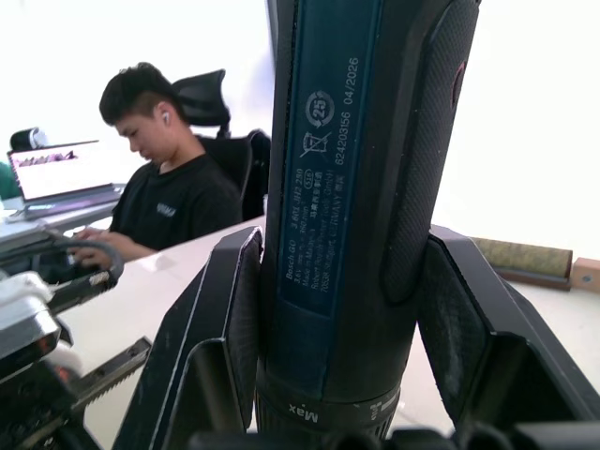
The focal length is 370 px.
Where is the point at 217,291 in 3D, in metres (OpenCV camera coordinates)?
(-0.015, 0.012, 0.066)

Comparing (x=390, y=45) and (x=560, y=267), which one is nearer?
(x=390, y=45)

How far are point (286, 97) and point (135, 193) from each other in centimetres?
113.7

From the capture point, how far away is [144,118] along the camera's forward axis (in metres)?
0.940

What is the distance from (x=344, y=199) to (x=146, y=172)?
1135 mm

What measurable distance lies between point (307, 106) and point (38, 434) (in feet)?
0.563

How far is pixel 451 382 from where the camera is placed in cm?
6.7

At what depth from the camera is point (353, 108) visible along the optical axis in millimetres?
61

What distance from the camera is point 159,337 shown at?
0.198 ft

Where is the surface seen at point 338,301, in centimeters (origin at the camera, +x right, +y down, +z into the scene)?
(0.8, 1.6, 7.2)

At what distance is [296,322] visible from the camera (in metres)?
0.076

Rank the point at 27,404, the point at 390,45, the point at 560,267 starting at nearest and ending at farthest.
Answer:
the point at 390,45 → the point at 27,404 → the point at 560,267

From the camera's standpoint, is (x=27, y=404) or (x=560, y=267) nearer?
(x=27, y=404)

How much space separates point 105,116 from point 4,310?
954 mm

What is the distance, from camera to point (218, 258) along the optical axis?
0.075 metres

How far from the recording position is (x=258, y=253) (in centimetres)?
9.0

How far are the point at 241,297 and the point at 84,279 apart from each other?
0.125 m

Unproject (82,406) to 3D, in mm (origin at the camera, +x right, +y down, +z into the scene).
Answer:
(-97, 82, 161)

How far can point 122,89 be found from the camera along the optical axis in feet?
3.011

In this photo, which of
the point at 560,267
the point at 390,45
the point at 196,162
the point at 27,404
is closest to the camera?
the point at 390,45

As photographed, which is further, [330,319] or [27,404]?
[27,404]

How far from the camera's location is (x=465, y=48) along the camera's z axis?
0.062 meters

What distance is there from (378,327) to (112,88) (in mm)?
1047
